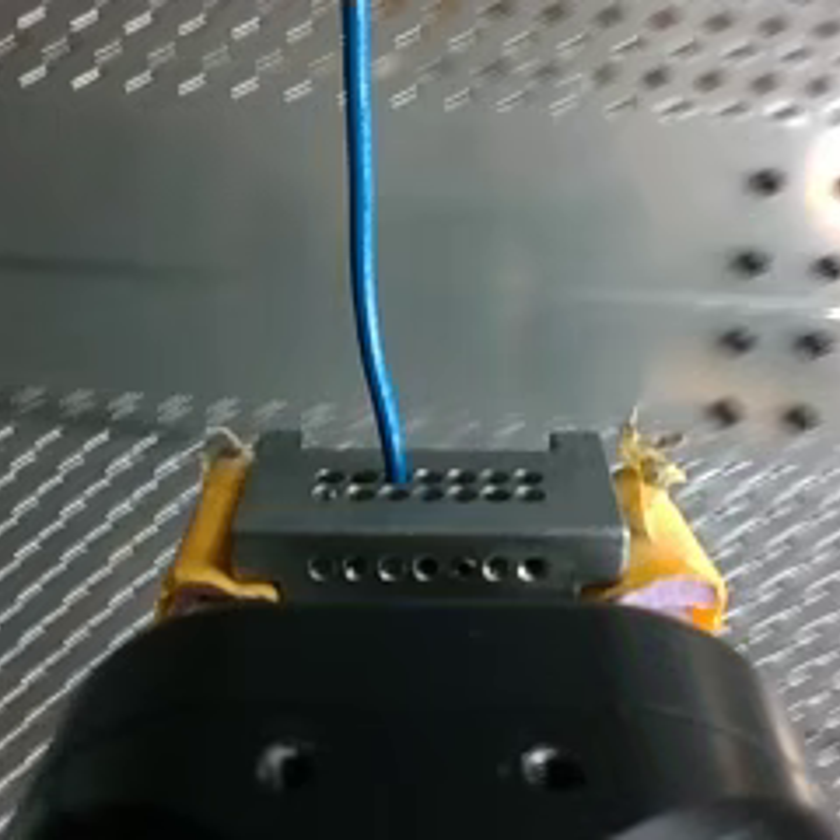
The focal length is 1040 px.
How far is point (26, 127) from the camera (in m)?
0.40
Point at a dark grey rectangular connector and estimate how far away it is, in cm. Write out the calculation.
Position in the image: (502, 523)
Opposite edges: (239, 516), (617, 516)
Size in the image = 617 − 239 = 378 px
Physical size ≈ 4.3 cm
Distance from the camera = focal length × physical size ÷ size in the image = 1040 × 4.3 ÷ 378 = 11.8 cm
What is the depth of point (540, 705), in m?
0.08
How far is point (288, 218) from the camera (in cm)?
40.9
